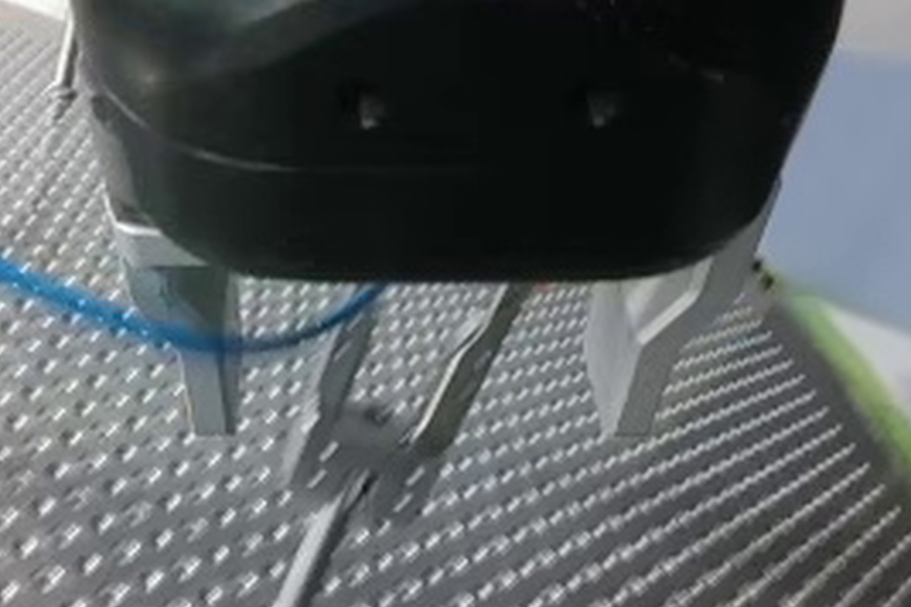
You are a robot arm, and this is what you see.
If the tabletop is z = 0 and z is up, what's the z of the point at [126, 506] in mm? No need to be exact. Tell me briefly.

Relative to the tabletop, the height of the point at [126, 506] is 0 millimetres.

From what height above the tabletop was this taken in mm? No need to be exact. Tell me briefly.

The lens's height over the tabletop is 235 millimetres.

